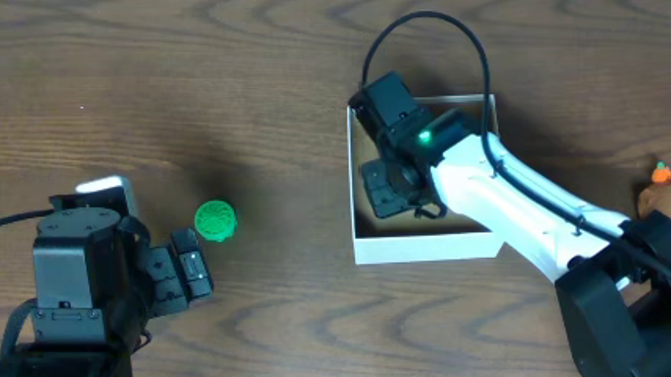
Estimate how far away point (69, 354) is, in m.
0.479
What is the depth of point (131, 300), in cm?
57.0
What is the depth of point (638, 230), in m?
0.493
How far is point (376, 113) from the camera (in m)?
0.717
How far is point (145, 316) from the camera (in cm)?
58.8
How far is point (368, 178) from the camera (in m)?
0.819
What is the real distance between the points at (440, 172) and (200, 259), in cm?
22.7
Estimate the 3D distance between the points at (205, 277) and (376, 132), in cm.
22.4
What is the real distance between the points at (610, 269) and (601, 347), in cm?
5.9
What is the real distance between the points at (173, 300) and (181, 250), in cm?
4.5
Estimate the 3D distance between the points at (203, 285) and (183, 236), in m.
0.048
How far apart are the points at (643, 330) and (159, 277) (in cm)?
39.3
